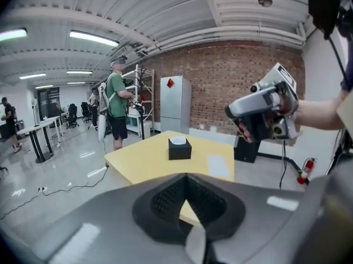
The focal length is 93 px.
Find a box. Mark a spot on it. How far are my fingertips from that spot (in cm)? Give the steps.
Where the fingertips would meet: pixel (189, 169), depth ≈ 11.0 cm
Box: pixel (180, 148), depth ≈ 43.9 cm
Ahead = object depth - fingertip depth = 43.9 - 11.0 = 32.9 cm
Right of the fingertips ≈ -2.3 cm
Down from the fingertips ≈ 5.3 cm
Straight-line distance = √(ahead² + right² + down²) = √(32.9² + (-2.3)² + 5.3²) = 33.4 cm
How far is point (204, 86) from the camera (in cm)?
200.0
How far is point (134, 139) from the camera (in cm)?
241.1
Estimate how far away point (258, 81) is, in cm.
145.4
